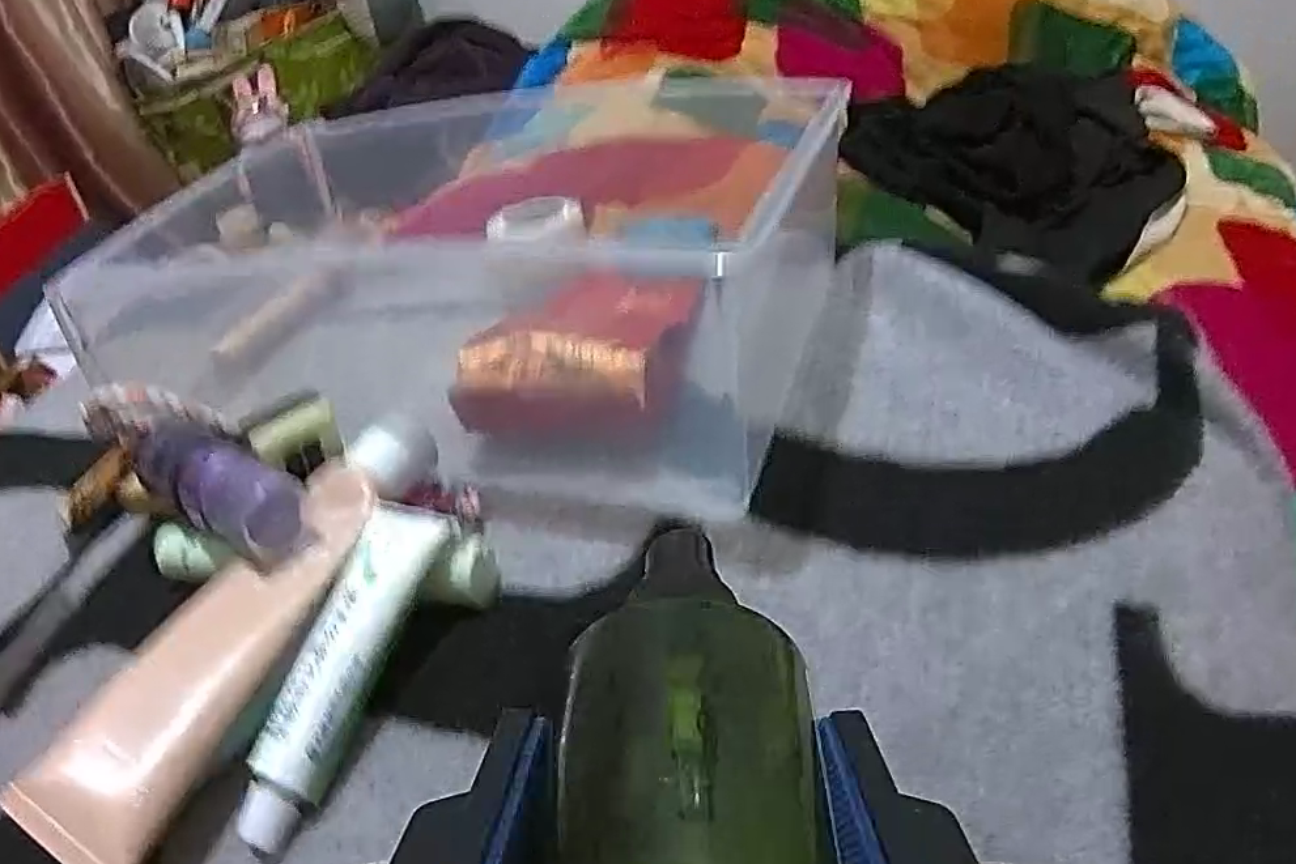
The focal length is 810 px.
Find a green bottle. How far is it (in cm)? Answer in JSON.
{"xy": [683, 795], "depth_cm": 9.1}
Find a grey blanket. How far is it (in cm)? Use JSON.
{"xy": [1018, 507], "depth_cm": 19.1}
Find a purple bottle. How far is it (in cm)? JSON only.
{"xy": [232, 481], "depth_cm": 17.1}
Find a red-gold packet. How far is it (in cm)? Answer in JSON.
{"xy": [559, 364], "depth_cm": 18.1}
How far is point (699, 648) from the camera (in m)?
0.109
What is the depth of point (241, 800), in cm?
14.8
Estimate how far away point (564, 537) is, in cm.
20.1
